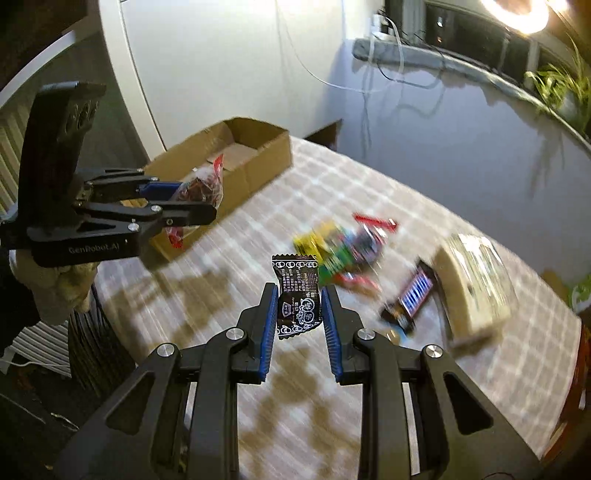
- nearest to cam (the pale block-shaped pack at x=477, y=277|the small black wrapped candy at x=297, y=295): small black wrapped candy
- the cardboard box at x=259, y=154 distance from viewpoint (millimeters): 292
- the chocolate bar at x=413, y=295 to the small black wrapped candy at x=297, y=295 straight line (millimeters): 140
- the chocolate bar at x=413, y=295 z-depth (millimeters): 196
- farther target (the spot at pixel x=157, y=311, the spot at pixel x=151, y=211): spot at pixel x=157, y=311
